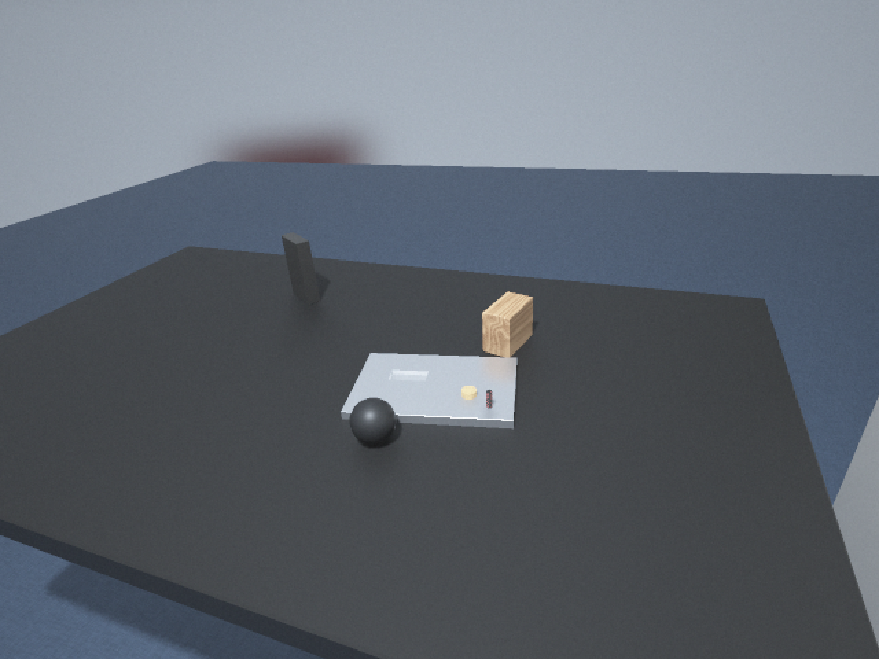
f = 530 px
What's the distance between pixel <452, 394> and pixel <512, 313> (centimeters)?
12.0
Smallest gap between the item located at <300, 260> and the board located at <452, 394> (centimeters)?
19.0
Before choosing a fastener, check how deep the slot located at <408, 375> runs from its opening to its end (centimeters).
0.5
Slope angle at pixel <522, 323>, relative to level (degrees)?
90
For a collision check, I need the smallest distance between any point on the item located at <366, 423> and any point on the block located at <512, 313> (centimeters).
16.2
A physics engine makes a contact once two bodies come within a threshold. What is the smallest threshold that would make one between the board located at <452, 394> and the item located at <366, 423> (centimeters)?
0.7
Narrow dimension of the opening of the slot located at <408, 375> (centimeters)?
1.9
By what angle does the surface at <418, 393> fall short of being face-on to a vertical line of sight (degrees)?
0
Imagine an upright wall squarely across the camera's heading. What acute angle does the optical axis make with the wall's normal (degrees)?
29
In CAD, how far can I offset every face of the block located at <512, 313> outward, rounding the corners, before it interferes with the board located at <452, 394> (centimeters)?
1.1
